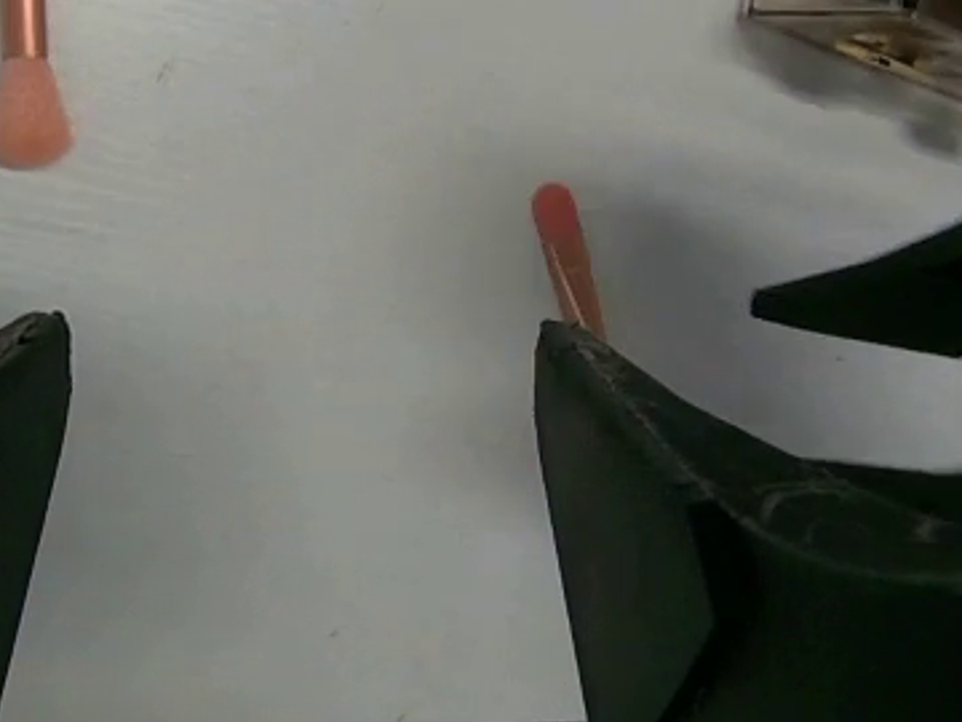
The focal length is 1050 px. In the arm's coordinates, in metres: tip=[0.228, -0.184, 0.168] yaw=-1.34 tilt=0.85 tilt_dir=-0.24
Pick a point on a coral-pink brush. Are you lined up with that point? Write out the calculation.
Coral-pink brush: at (25, 129)
Going straight down, the gripper lands at: (57, 208)
Error right in the picture: about -0.009 m
Error up in the picture: about 0.022 m
Picture right, in the arm's axes = (cos(yaw), sin(yaw)) = (cos(-1.34), sin(-1.34)) = (0.229, -0.973)
Picture up, in the arm's axes = (-sin(yaw), cos(yaw)) = (0.973, 0.229)
Move = error right * picture right + error up * picture up = -0.009 * (0.229, -0.973) + 0.022 * (0.973, 0.229) = (0.019, 0.014) m
Target = tip + move = (0.228, -0.184) + (0.019, 0.014) = (0.247, -0.170) m
Distance to move = sqrt(0.019^2 + 0.014^2) = 0.024 m
Lined up (within 0.02 m)? 0.024 >= 0.02, so no
